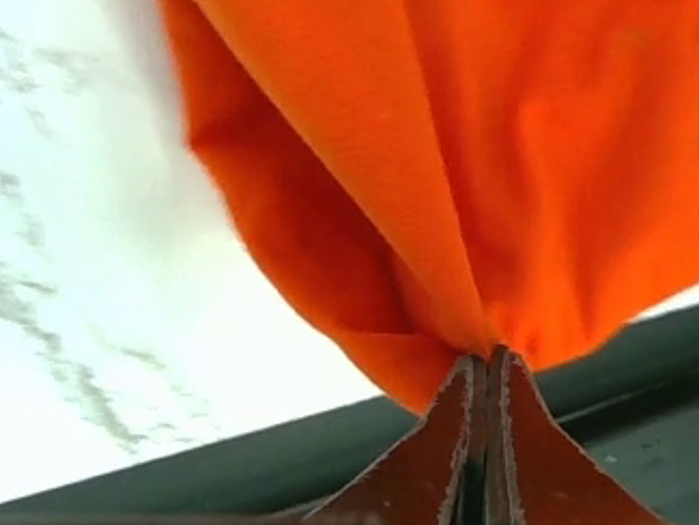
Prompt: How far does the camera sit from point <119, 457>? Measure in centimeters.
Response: 22.2

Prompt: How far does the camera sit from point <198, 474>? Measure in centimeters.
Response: 23.2

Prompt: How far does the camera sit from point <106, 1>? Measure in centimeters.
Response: 19.5

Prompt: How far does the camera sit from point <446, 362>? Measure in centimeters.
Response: 15.8

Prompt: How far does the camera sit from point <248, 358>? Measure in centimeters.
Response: 22.8

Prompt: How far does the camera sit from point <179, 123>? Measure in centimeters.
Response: 20.7

